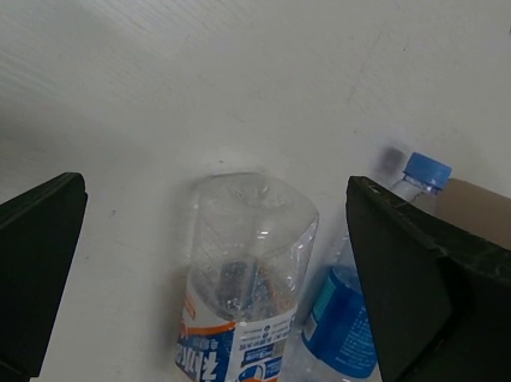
In this photo, the way the blue-labelled bottle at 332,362 must go, left or right, to reach the cap at 424,169 is right.
The way the blue-labelled bottle must go, vertically in the frame, to land at the cap at 424,169 is up.
